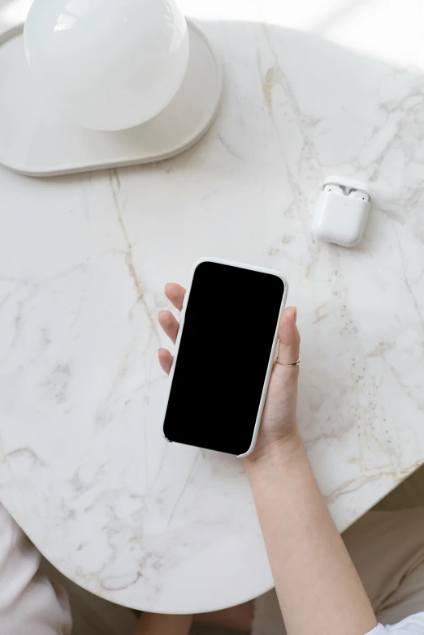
estimated depth of the smartphone: 552 mm
the white phone case at 270,352 distance to camera: 553 mm
point 113,205 distance from lens: 589 mm
depth reading for point 75,494: 576 mm
point 356,438 observed depth: 576 mm
